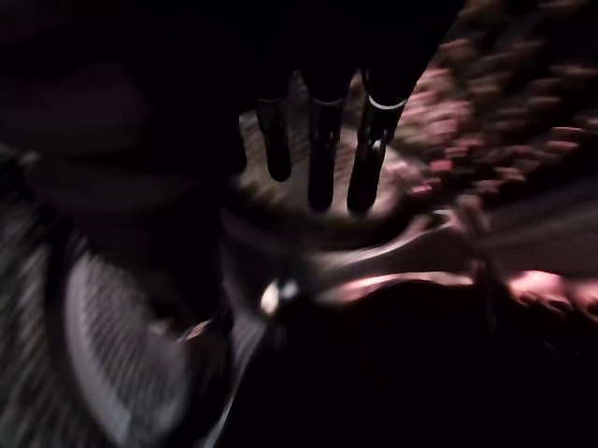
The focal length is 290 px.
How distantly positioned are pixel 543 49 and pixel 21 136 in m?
0.218

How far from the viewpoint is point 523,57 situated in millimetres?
157

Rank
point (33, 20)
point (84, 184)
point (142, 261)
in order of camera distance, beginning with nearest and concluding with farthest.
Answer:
point (33, 20) → point (84, 184) → point (142, 261)

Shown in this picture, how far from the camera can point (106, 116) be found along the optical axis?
0.058 meters

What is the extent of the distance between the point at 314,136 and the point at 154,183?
0.063 metres

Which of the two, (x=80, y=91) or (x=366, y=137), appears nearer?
(x=80, y=91)

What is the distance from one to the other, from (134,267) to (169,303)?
2.6 centimetres

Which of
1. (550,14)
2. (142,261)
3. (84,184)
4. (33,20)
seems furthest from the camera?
(550,14)

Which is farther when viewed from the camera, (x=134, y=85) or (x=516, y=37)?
(x=516, y=37)

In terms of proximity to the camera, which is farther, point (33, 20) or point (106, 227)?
point (106, 227)

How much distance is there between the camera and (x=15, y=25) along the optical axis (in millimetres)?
45

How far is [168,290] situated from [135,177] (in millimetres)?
54

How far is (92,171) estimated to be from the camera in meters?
0.071

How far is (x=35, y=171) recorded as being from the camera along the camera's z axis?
70 mm

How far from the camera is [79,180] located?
72 mm

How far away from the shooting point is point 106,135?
0.061m

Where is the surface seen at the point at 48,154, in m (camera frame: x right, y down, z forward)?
(-0.051, -0.018, 0.063)

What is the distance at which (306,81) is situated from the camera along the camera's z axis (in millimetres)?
80

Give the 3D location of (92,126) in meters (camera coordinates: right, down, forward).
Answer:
(-0.038, -0.022, 0.059)

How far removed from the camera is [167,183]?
0.251 feet

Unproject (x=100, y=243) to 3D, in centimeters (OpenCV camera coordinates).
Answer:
(-5.6, 0.2, 9.0)

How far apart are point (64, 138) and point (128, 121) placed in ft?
0.044

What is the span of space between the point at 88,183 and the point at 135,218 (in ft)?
0.049
